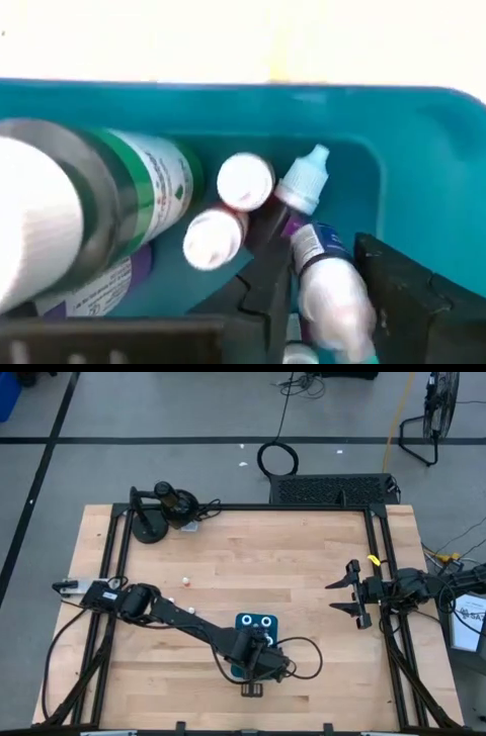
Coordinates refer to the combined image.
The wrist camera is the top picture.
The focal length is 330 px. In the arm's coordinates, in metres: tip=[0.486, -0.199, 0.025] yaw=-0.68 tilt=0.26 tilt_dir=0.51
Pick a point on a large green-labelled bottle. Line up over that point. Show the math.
Large green-labelled bottle: pixel (83, 203)
Spot straight below the gripper: (320, 243)
Error right in the image ≈ -0.057 m
Error up in the image ≈ 0.020 m
Image right, in the arm's axes = (cos(yaw), sin(yaw)) = (cos(-0.68), sin(-0.68)) = (0.778, -0.629)
Image up, in the arm's axes = (-sin(yaw), cos(yaw)) = (0.629, 0.778)
Move = error right * image right + error up * image up = -0.057 * (0.778, -0.629) + 0.020 * (0.629, 0.778) = (-0.032, 0.051) m
New position = tip + move = (0.486, -0.199) + (-0.032, 0.051) = (0.454, -0.148) m
Distance to move = sqrt((-0.032)^2 + 0.051^2) = 0.060 m
Already lined up (within 0.02 m)? 0.060 >= 0.02, so no
